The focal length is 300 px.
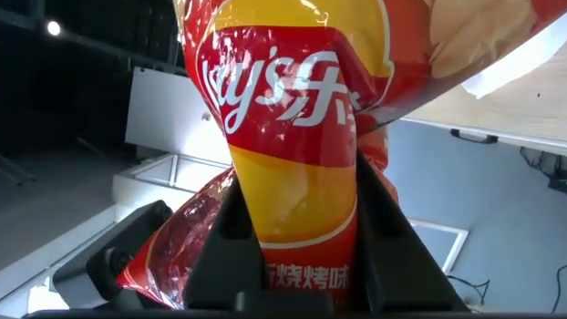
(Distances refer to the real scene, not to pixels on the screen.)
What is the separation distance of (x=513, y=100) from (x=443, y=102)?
15.0 centimetres

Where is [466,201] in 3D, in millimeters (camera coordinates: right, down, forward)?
(1083, 252, 1757)

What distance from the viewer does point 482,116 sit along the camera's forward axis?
0.385m

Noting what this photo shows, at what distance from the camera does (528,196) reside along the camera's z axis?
132.8cm

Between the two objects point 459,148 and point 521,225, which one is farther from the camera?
point 459,148

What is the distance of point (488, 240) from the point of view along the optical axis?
1531 millimetres

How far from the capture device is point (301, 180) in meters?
0.070

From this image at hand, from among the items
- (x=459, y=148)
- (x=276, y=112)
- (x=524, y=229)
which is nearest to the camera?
(x=276, y=112)

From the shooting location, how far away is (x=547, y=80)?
0.299 meters

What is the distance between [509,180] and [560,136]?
1.460m

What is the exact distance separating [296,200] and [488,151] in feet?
6.323

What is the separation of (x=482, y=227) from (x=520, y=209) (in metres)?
0.262

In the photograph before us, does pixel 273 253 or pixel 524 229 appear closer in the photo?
pixel 273 253

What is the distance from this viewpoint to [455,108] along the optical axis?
17.57 inches

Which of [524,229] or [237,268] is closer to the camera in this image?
[237,268]

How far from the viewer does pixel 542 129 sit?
0.962 feet

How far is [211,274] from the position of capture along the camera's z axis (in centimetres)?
6.8

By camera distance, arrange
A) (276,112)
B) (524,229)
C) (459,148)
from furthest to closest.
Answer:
(459,148) > (524,229) > (276,112)

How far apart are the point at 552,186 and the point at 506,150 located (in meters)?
0.339

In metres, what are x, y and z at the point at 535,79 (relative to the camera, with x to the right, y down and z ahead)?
(0.266, -0.084, 0.312)

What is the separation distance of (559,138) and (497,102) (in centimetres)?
9.9

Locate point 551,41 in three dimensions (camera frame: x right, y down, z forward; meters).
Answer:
(0.261, -0.115, 0.290)

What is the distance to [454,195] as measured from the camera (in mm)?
1876
